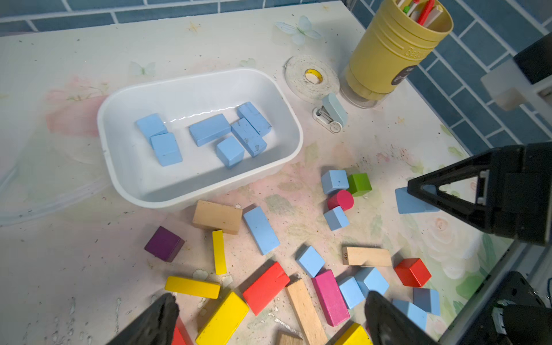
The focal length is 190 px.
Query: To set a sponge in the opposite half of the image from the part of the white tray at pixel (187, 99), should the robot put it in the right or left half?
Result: right
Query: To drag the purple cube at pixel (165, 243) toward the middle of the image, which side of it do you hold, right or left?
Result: right
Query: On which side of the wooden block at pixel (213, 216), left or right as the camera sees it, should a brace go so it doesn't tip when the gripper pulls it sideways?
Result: right
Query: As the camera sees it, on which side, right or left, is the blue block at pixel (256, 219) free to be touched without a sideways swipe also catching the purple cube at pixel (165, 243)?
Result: right
